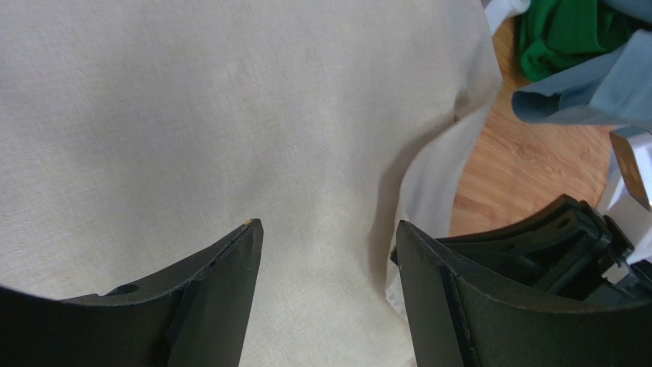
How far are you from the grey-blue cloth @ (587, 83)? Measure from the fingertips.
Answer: About 0.331 metres.
